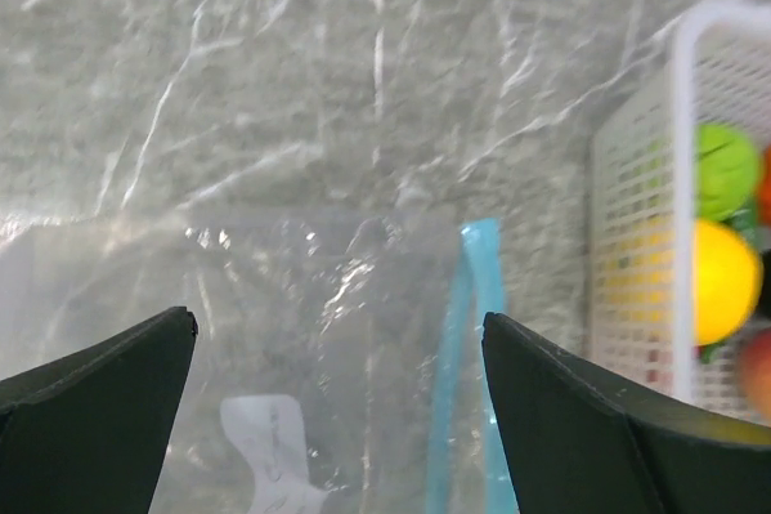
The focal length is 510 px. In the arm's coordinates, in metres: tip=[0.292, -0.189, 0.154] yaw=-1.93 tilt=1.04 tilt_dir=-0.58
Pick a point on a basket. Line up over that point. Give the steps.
Basket: at (715, 77)
Spot straight below the gripper: (262, 321)
Error right in the image: about 0.260 m
Error up in the image: about 0.151 m
Image right, in the arm's axes = (cos(yaw), sin(yaw)) = (cos(-1.93), sin(-1.93)) = (-0.352, -0.936)
Image up, in the arm's axes = (-sin(yaw), cos(yaw)) = (0.936, -0.352)
Move = error right * image right + error up * image up = 0.260 * (-0.352, -0.936) + 0.151 * (0.936, -0.352) = (0.050, -0.297) m
Target = tip + move = (0.292, -0.189) + (0.050, -0.297) = (0.342, -0.486) m
Distance to move = sqrt(0.050^2 + (-0.297)^2) = 0.301 m
Lined up before moving (within 0.02 m)? 0.301 >= 0.02, so no
